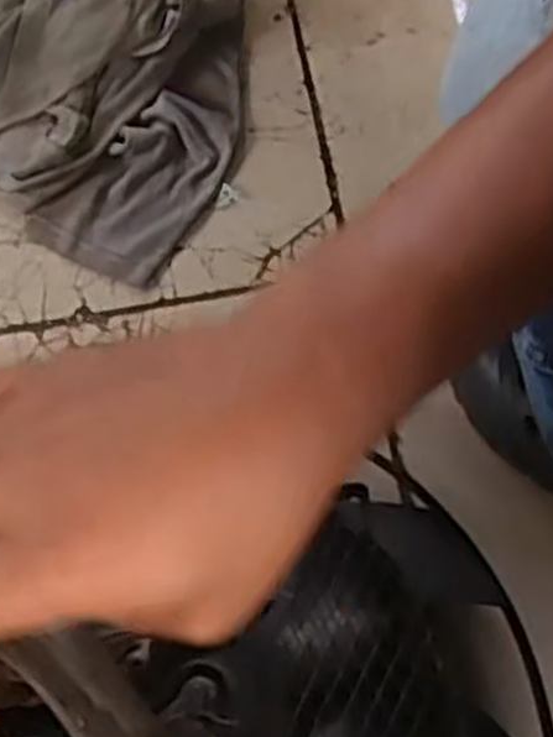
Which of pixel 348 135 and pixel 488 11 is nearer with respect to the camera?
pixel 488 11

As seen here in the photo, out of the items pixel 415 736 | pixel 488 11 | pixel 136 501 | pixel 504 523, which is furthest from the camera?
pixel 504 523

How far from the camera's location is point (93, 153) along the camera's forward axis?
2.483ft

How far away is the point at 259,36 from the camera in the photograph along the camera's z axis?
2.654 feet

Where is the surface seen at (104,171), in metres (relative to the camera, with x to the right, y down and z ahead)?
(-0.134, -0.154, 0.760)

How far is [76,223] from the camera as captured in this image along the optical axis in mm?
758

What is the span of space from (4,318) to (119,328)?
0.086 m

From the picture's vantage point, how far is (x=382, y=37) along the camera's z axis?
0.801 meters

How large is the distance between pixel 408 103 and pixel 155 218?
0.224 m

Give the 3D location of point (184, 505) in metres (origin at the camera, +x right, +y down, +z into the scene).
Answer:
(-0.024, 0.035, 0.260)

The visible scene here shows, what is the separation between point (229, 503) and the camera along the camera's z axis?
26.5 cm

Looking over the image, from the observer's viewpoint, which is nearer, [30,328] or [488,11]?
[488,11]

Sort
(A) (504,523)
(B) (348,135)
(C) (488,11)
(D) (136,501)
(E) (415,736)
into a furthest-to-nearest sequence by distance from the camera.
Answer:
(B) (348,135) > (A) (504,523) > (E) (415,736) > (C) (488,11) > (D) (136,501)

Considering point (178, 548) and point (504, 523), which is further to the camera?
point (504, 523)

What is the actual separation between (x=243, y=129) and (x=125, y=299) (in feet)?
0.549

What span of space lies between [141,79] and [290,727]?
0.489 m

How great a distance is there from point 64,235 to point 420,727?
43.4 cm

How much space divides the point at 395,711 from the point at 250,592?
31.3 centimetres

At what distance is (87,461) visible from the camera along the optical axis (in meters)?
0.261

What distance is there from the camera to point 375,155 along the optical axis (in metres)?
0.772

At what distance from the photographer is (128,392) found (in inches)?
10.59

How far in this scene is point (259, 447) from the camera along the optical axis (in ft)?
0.872

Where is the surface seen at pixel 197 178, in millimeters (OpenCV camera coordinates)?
(-62, -149, 764)
